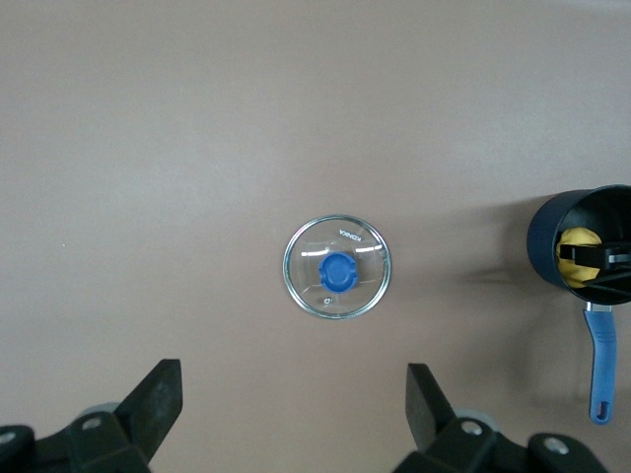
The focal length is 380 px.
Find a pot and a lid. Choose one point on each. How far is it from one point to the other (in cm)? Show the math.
Pot: pixel (552, 236), depth ≈ 53.3 cm
Lid: pixel (337, 267), depth ≈ 56.9 cm
Gap in the image plane ≈ 30.4 cm
Depth gap = 56.9 - 53.3 = 3.6 cm
Distance = √(gap in the image plane² + depth gap²) = √(30.4² + 3.6²) = 30.6 cm
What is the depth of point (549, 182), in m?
0.603
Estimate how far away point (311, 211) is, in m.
0.614
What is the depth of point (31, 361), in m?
0.647
